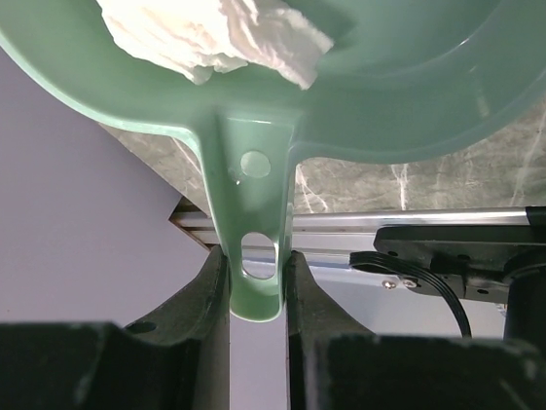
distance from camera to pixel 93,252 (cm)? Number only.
30.2

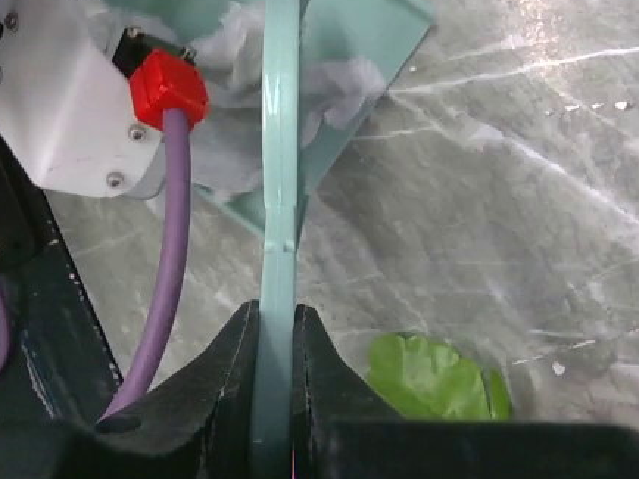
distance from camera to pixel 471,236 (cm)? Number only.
29.1

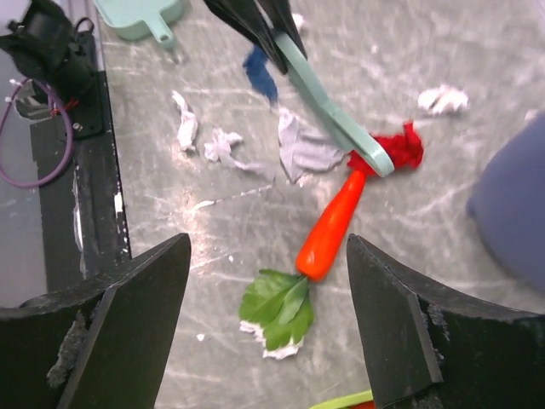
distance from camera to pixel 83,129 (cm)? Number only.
51.2

